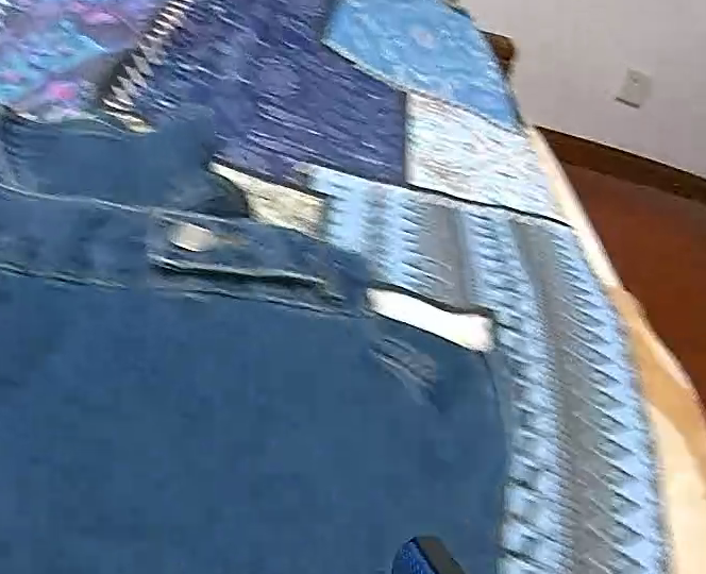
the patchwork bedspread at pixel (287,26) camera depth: 53 cm
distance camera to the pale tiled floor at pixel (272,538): not visible
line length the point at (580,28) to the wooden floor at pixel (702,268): 64 cm
